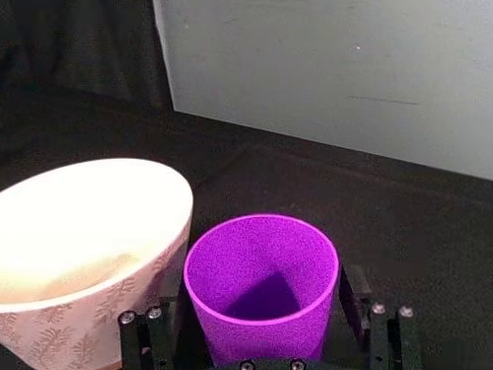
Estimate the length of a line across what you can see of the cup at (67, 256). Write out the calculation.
Physical span ≈ 12.8 cm
Endpoints: (1, 342), (143, 160)
Apparent span = √((143 - 1)² + (342 - 160)²) = 231 px
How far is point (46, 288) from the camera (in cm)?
25.4
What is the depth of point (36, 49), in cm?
80.0
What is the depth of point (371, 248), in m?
0.29
